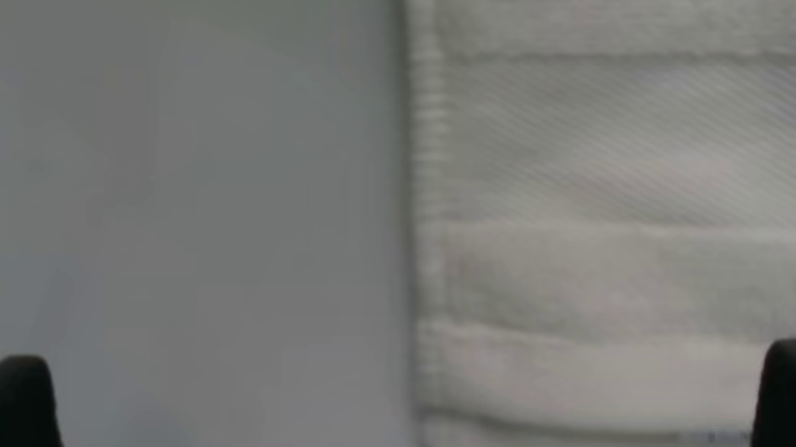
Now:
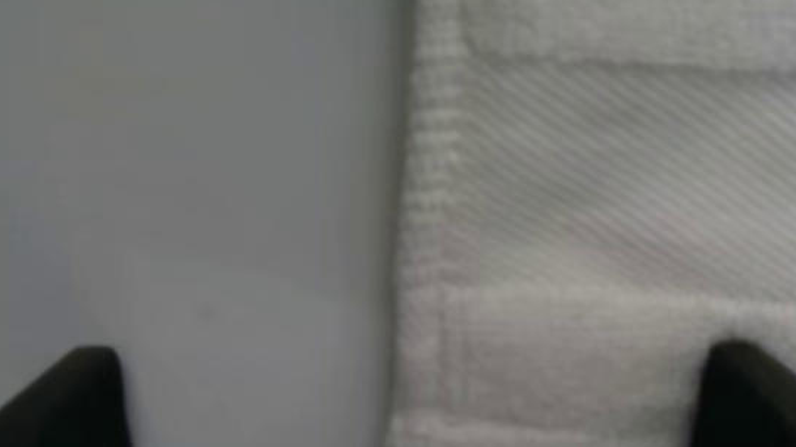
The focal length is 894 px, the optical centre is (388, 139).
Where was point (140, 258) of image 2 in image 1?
[235, 213]
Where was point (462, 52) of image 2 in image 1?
[440, 55]
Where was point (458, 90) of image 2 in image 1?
[441, 81]
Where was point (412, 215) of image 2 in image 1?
[418, 170]
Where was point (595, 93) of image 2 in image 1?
[536, 77]
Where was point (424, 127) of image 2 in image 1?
[420, 107]
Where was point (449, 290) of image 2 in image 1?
[448, 225]
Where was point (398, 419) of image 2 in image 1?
[421, 322]
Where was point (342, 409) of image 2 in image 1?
[382, 320]
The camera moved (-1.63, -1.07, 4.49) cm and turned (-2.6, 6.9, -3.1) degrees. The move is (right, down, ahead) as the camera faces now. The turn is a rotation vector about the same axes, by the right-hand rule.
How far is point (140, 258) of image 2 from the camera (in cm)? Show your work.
In image 1: (235, 213)
Lens distortion: small
With the camera's turn undone = (235, 213) rotated by (2.6, -6.9, 3.1) degrees = (119, 162)
Parallax in y = 162 − 258 = -96 px
Pixels from centre = 162 − 139 = 23 px
Depth = (focal length × move down − pixels from centre × move ahead) / parallax = (894 × (-1.07) − 23 × 4.49) / (-96) = (-956.58 − 103.27) / (-96) = -1059.85 / (-96) = 11.0 cm
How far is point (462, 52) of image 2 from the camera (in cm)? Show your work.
In image 1: (440, 55)
Lens distortion: small
With the camera's turn undone = (440, 55) rotated by (2.6, -6.9, 3.1) degrees = (338, 14)
Parallax in x = 338 − 462 = -124 px
Pixels from centre = 338 − 388 = -50 px
Depth = (focal length × move right − pixels from centre × move ahead) / parallax = (894 × (-1.63) − (-50) × 4.49) / (-124) = (-1457.22 − (-224.5)) / (-124) = -1232.72 / (-124) = 9.9 cm
